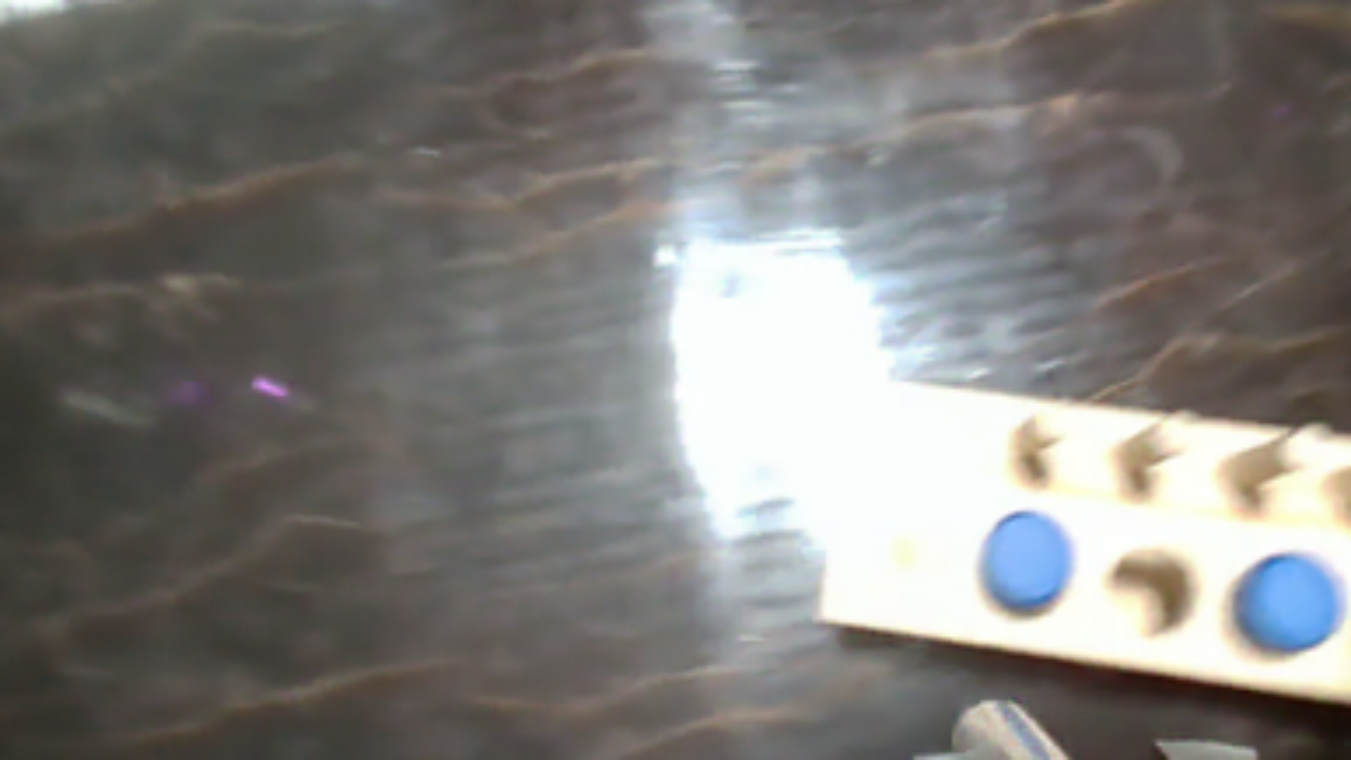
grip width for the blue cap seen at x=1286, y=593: 22 millimeters
